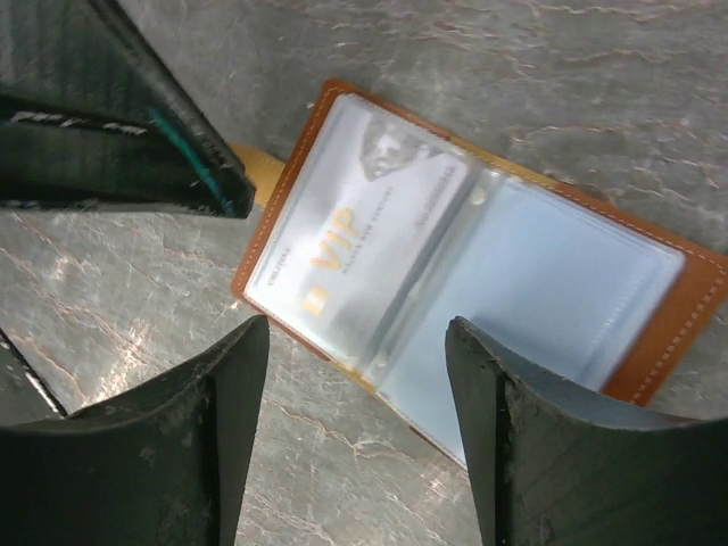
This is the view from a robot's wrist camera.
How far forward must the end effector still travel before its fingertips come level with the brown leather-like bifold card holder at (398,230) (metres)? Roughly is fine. 0.04 m or so.
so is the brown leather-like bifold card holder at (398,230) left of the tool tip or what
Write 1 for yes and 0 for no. 0
